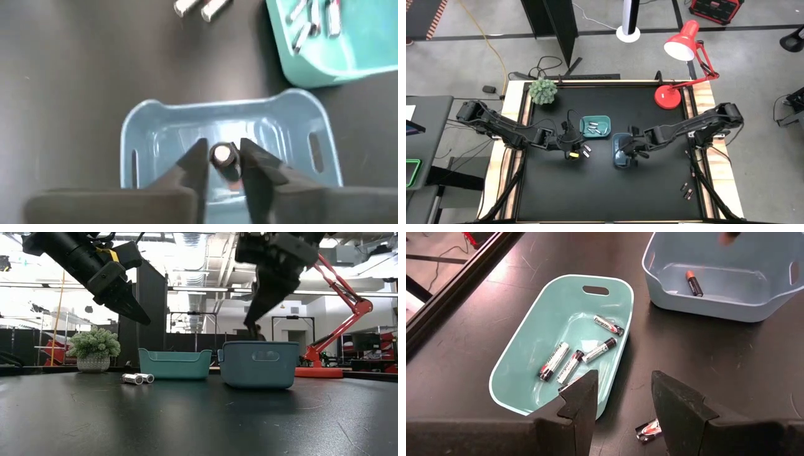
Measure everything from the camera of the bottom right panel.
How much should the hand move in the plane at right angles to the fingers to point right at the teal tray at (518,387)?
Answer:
Left 9.9 cm, down 5.2 cm
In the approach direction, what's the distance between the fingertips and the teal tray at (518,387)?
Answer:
7.8 cm
